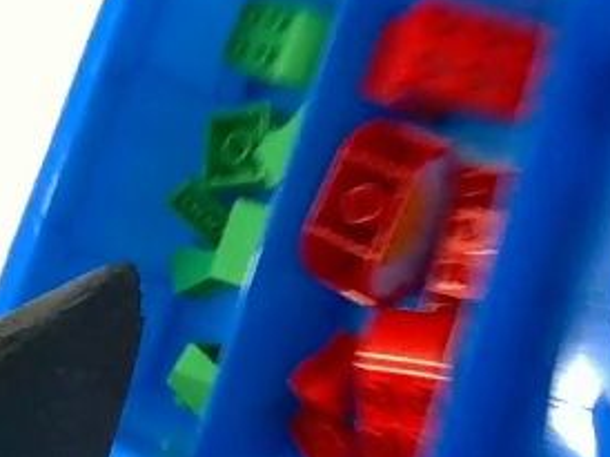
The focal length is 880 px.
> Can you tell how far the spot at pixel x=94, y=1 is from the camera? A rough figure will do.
48 cm
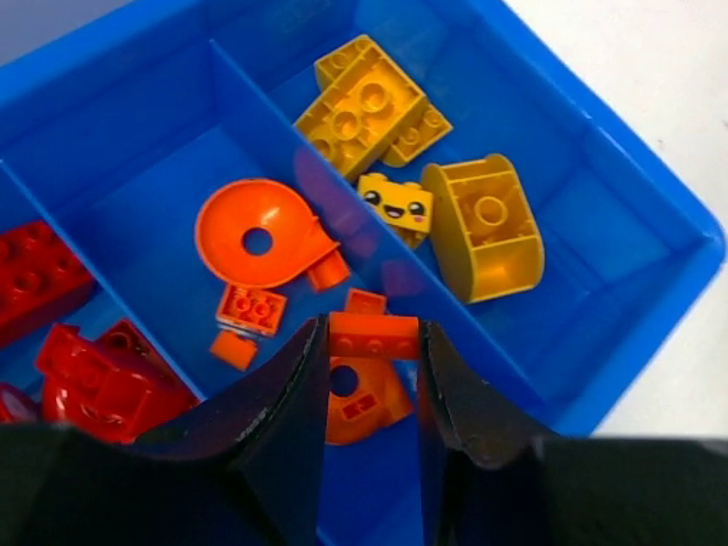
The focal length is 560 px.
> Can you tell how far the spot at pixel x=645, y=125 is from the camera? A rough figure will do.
31 cm
